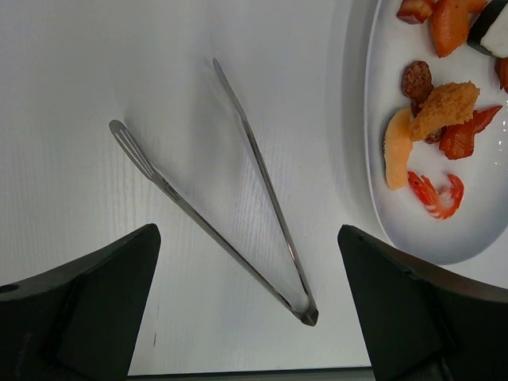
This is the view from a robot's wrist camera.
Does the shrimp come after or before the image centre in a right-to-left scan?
before

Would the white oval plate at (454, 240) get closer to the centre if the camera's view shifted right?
yes

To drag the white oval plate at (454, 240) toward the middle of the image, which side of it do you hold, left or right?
left

